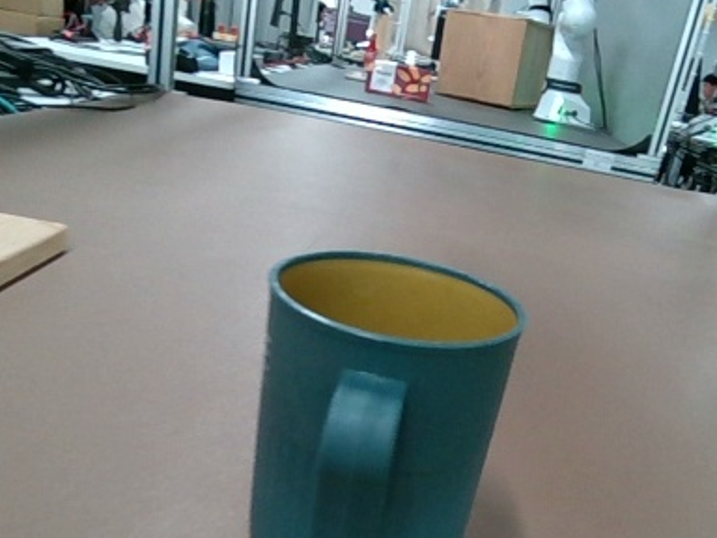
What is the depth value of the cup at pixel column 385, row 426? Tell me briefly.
It's about 177 mm away.

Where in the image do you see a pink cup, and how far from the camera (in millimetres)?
There isn't a pink cup in this view.

